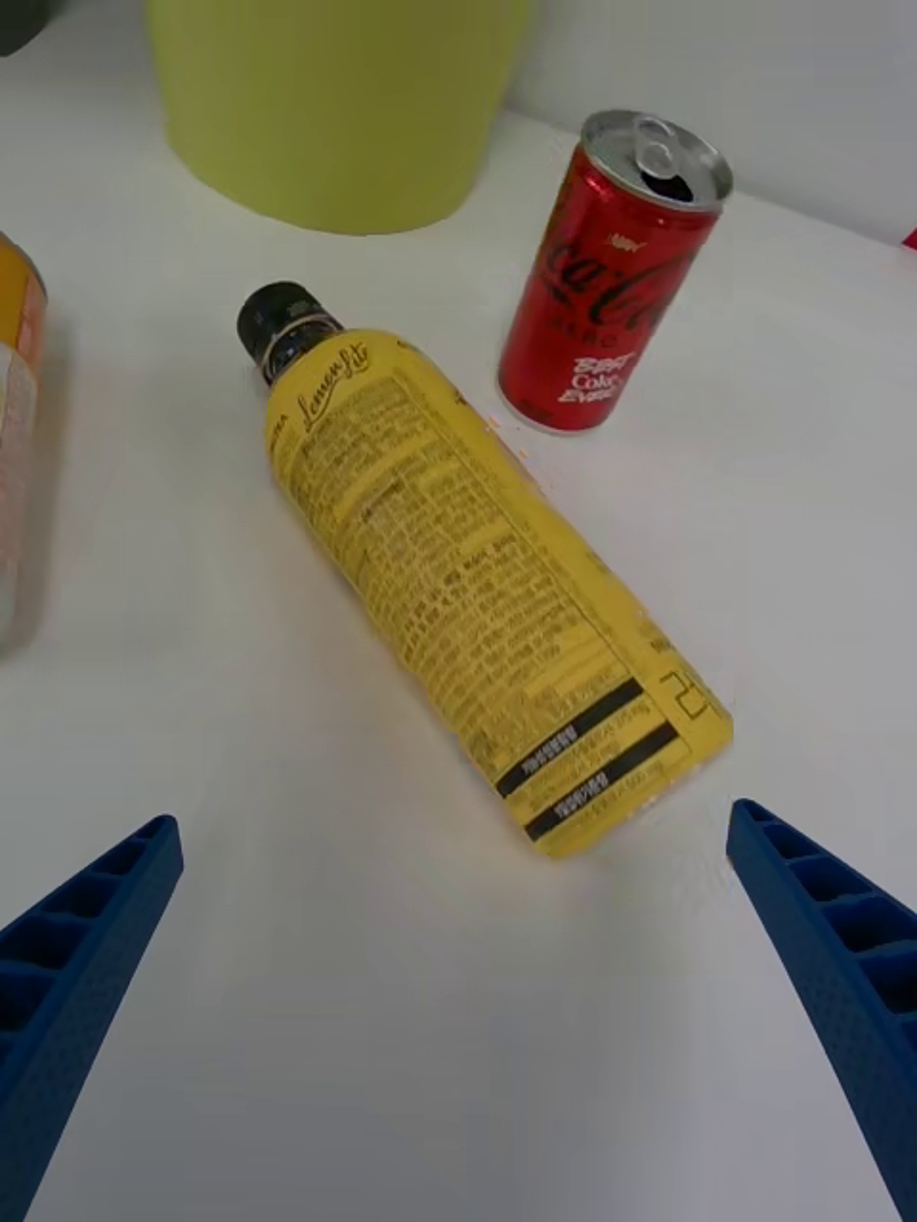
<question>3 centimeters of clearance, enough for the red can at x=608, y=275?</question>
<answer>No.</answer>
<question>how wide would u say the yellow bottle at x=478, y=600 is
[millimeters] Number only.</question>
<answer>62</answer>
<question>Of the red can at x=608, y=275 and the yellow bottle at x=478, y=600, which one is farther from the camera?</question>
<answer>red can</answer>
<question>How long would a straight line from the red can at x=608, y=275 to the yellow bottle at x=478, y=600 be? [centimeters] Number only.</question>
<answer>13.0</answer>
